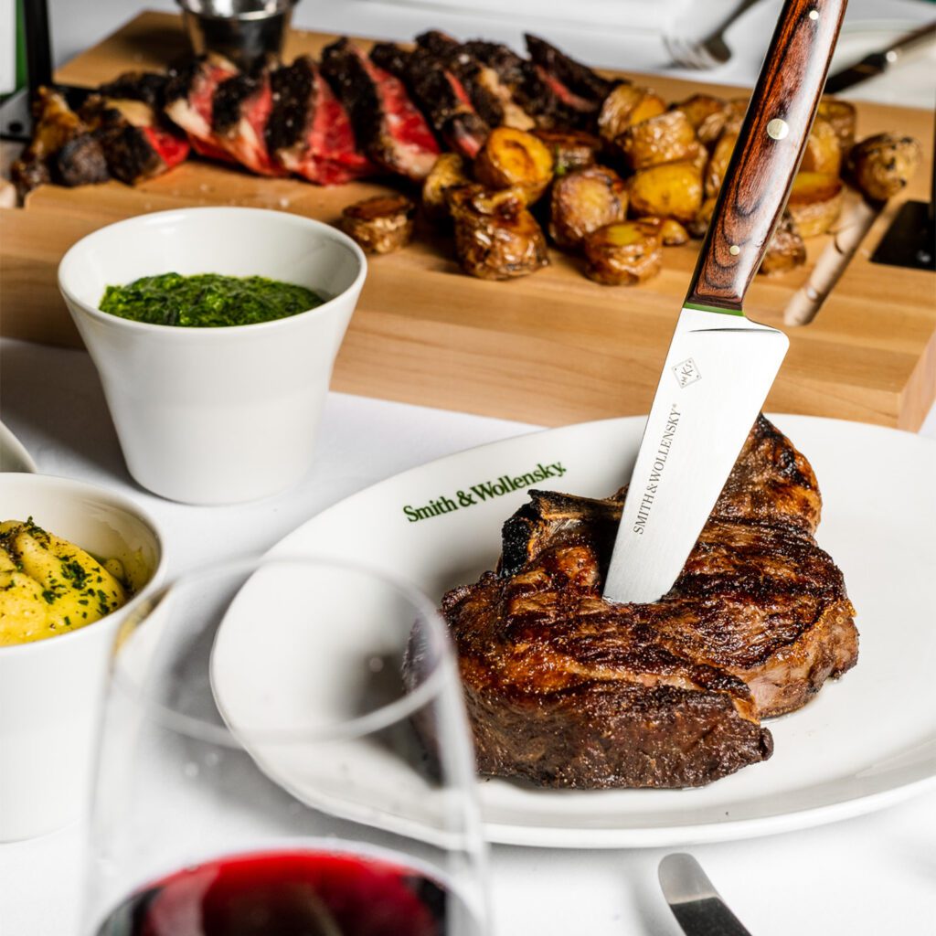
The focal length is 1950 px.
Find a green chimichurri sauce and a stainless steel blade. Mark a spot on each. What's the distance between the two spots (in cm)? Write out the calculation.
Green chimichurri sauce: at (206, 300), depth ≈ 69.3 cm
Stainless steel blade: at (689, 443), depth ≈ 59.3 cm
Difference across the image ≈ 16.8 cm
Depth difference = 69.3 - 59.3 = 10.0 cm
Distance = √(difference across the image² + depth difference²) = √(16.8² + 10.0²) = 19.6 cm
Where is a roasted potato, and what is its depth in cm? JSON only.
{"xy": [495, 233], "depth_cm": 77.3}
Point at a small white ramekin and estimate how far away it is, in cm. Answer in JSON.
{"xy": [216, 374], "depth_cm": 66.1}
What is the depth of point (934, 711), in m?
0.60
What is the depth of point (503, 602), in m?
0.58
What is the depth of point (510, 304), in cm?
77.4
